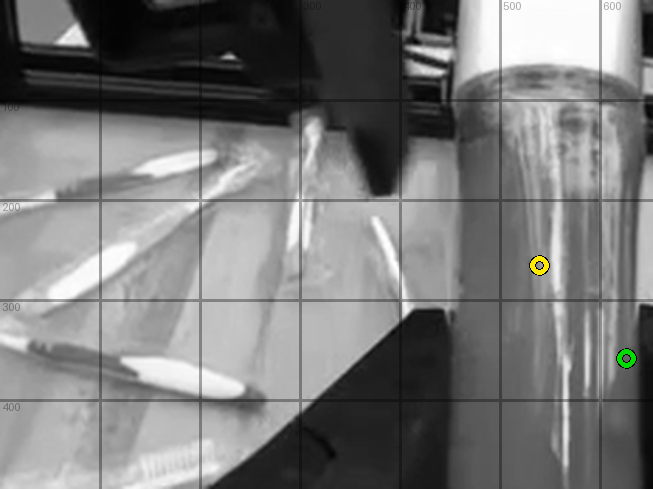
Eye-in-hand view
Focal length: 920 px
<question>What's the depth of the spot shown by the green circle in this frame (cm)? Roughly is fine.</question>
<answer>9 cm.</answer>
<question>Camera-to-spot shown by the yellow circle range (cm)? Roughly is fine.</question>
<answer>9 cm.</answer>
